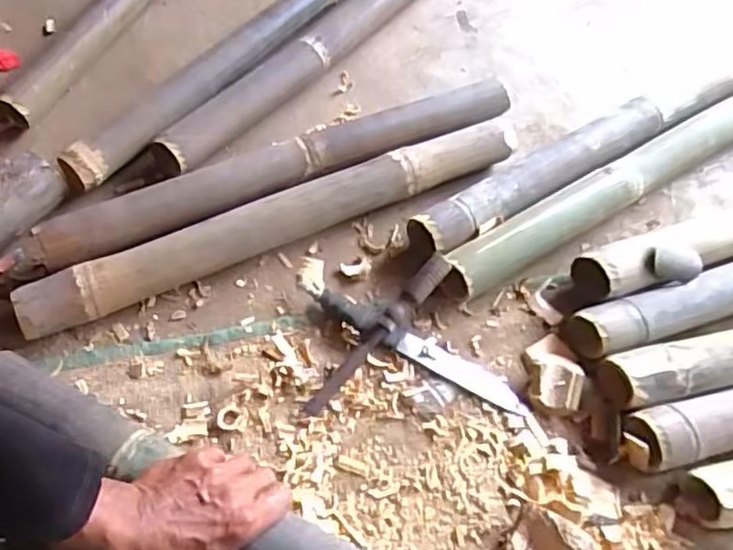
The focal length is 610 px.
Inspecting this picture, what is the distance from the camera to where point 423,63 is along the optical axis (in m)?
0.922

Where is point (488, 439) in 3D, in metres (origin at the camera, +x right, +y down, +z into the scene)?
(0.123, 0.172, 0.700)

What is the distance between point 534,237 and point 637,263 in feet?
0.366

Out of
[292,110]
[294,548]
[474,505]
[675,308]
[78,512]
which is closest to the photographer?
[78,512]

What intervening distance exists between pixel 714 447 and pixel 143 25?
89.7 cm

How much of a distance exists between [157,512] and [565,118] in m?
0.748

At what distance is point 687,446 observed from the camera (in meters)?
0.695

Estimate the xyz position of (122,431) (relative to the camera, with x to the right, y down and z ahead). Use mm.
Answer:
(-224, 143, 543)

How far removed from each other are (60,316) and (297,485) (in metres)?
0.304

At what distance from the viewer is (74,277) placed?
0.619 metres

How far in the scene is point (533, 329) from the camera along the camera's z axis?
0.772 m

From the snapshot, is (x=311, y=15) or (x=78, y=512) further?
(x=311, y=15)

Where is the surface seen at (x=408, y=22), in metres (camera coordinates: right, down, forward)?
(0.063, -0.395, 0.949)

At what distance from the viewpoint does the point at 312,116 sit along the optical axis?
86.4cm

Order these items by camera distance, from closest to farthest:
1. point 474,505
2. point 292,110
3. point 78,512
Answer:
point 78,512, point 474,505, point 292,110

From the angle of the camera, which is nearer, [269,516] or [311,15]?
[269,516]

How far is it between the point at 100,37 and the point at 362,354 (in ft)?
1.870

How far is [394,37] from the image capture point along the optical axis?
939 mm

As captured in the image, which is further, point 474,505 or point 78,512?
point 474,505

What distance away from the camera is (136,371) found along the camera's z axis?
0.651m

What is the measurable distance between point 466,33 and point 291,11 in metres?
0.278

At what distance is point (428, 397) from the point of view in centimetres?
70.5

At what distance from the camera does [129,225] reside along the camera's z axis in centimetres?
67.1
